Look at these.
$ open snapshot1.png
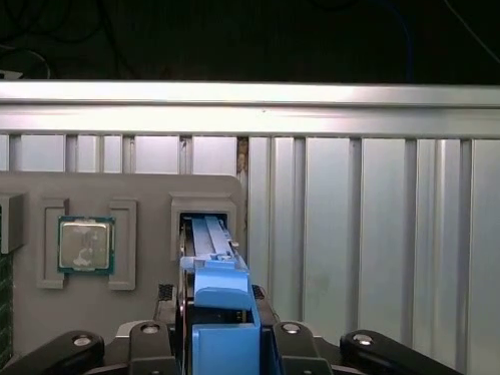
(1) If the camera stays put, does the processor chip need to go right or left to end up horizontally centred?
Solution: right
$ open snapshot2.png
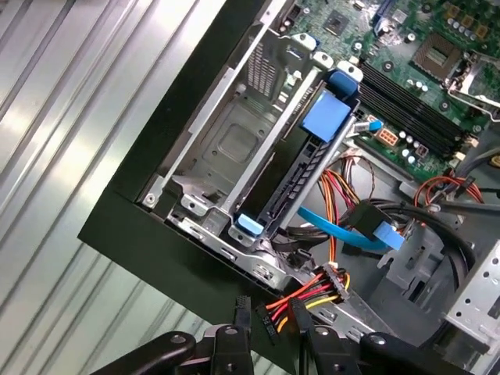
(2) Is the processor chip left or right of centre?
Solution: right
